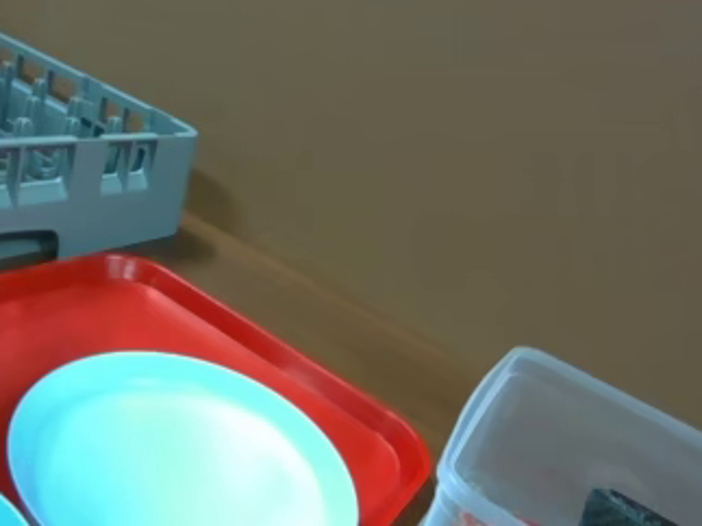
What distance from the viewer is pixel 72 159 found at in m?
0.508

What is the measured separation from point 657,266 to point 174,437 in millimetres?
388

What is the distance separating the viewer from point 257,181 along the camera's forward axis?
0.694 metres

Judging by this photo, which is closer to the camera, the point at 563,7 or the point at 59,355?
the point at 59,355

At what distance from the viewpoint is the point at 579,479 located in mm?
440

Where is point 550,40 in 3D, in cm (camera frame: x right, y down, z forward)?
(15.0, -17.1, 57.1)

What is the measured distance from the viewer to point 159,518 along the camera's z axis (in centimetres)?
33.6

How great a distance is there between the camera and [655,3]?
0.541 m

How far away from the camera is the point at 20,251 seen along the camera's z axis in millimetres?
499

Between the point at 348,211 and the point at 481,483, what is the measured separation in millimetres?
289

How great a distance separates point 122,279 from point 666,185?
0.416m

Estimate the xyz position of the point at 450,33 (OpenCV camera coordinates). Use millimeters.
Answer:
(79, -188, 598)

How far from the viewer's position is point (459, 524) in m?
0.298

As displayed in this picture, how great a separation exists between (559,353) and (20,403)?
0.433 meters

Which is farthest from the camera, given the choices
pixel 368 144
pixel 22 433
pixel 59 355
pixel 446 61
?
pixel 368 144

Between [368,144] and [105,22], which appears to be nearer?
[368,144]

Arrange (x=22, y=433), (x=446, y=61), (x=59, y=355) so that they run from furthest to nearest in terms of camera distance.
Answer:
1. (x=446, y=61)
2. (x=59, y=355)
3. (x=22, y=433)

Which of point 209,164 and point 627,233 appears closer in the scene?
point 627,233

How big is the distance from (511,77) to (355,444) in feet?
1.044

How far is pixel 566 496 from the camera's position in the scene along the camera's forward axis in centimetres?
44.7

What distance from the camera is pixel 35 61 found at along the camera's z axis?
0.714 metres

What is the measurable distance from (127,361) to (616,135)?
0.397 meters

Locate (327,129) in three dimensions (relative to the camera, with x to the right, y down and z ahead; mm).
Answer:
(-24, -123, 656)
